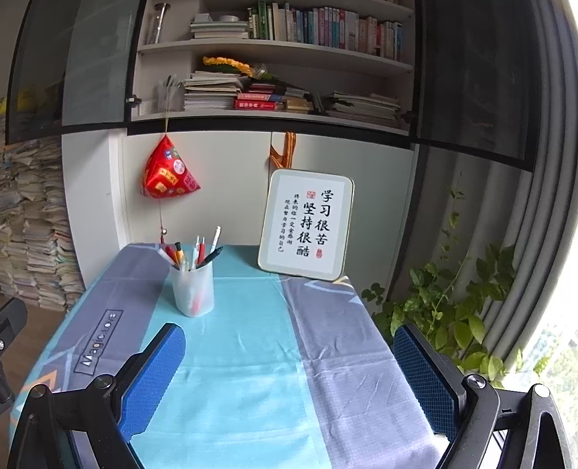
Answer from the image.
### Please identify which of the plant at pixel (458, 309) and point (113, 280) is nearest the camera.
point (113, 280)

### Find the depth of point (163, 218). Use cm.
88.1

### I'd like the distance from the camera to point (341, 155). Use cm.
87.8

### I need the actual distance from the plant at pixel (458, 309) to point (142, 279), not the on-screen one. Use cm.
79.7

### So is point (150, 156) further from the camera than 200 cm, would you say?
nope

